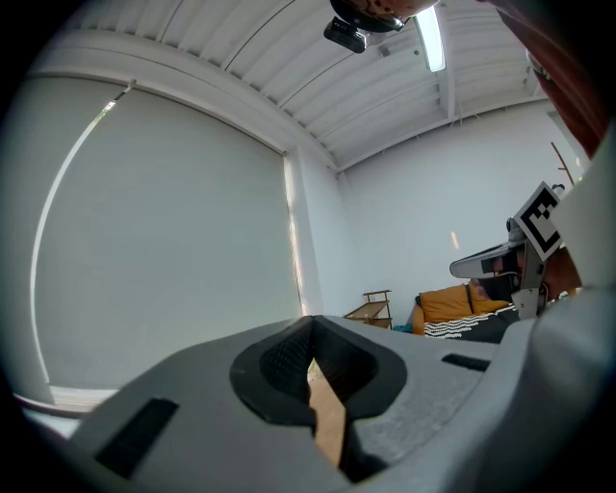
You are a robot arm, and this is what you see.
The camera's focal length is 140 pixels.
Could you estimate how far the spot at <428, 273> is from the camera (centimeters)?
Around 145.1 centimeters.

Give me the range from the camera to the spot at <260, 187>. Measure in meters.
It's about 1.218 meters away.

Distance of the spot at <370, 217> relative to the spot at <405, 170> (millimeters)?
Straight line: 856 millimeters.

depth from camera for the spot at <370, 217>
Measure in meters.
Approximately 1.993 meters.

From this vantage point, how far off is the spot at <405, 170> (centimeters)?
Approximately 170.2 centimeters.

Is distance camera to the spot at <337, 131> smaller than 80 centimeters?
no

